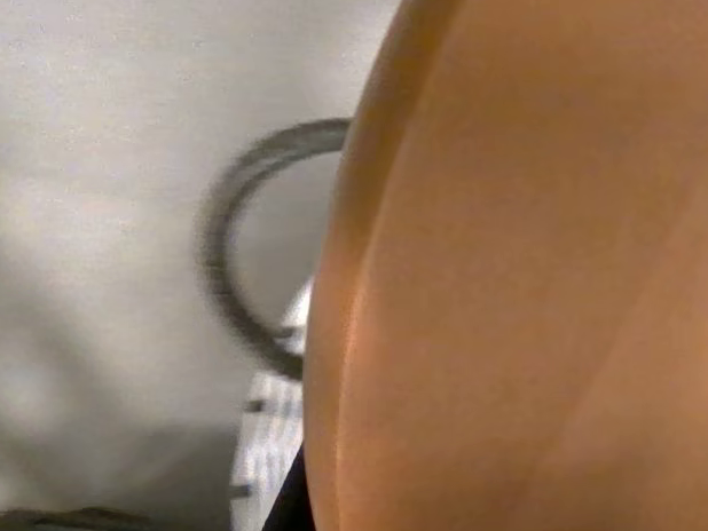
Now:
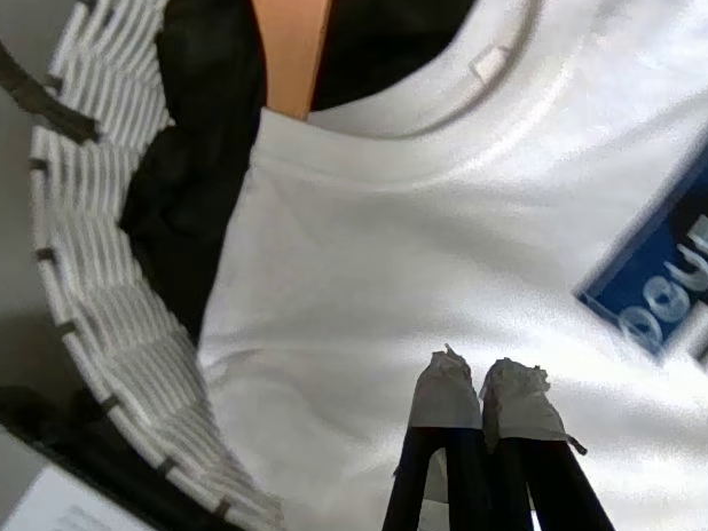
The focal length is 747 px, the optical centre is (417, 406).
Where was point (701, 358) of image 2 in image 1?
out of view
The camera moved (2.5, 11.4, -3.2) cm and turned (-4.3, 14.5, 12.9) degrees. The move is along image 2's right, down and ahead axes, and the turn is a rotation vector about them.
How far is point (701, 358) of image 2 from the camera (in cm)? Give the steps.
Match in image 1: out of view, so can't triangulate
Depth by eye ≈ 31.0 cm
